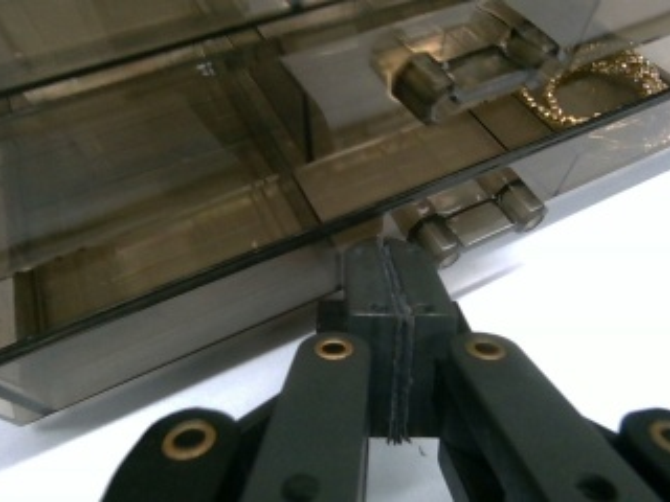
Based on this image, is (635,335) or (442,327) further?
(635,335)

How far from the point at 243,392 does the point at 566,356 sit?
8.2cm

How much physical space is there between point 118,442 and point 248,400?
34 mm

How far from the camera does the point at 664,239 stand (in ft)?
0.448

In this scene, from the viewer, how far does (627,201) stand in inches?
5.73

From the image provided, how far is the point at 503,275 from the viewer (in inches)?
5.12

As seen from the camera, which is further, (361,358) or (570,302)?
(570,302)

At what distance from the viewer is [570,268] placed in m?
0.132

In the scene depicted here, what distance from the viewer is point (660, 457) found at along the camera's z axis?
0.053 metres

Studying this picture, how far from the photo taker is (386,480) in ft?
0.310

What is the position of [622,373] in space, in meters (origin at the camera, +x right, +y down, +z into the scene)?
(0.073, 0.031, 0.114)

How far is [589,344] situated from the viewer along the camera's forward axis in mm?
119

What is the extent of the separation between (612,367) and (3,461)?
150 millimetres

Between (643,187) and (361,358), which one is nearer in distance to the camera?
(361,358)

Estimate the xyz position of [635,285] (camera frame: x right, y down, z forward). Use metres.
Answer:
(0.085, 0.010, 0.128)

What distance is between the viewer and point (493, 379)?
2.50 inches

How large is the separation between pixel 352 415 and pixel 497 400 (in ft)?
0.063
